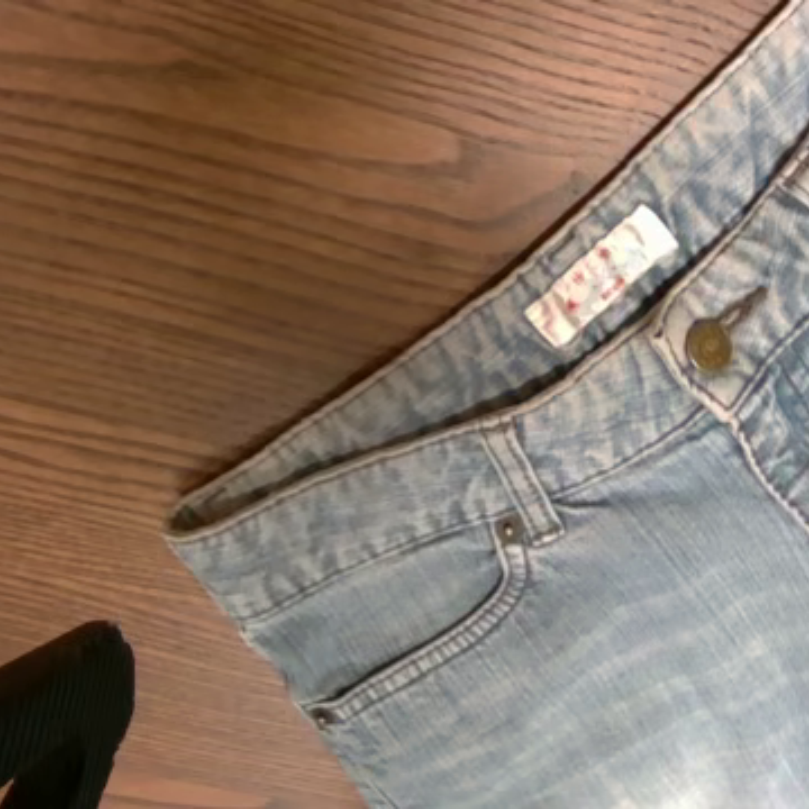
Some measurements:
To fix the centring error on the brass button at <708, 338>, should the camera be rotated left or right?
Right
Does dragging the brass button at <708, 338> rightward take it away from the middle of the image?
Yes
